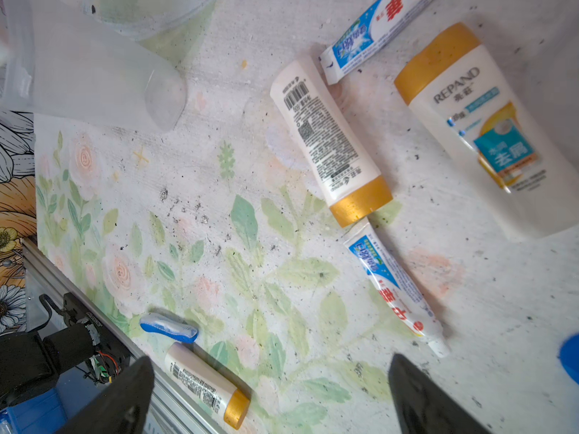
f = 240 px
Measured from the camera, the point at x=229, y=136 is 24.7 cm away.
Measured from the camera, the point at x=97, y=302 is 40.1 cm away.
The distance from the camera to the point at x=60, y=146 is 38.7 cm.
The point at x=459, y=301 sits 18.5 cm from the camera.
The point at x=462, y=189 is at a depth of 17.7 cm.
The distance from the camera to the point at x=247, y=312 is 26.5 cm.
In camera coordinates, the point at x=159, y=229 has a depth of 30.8 cm.
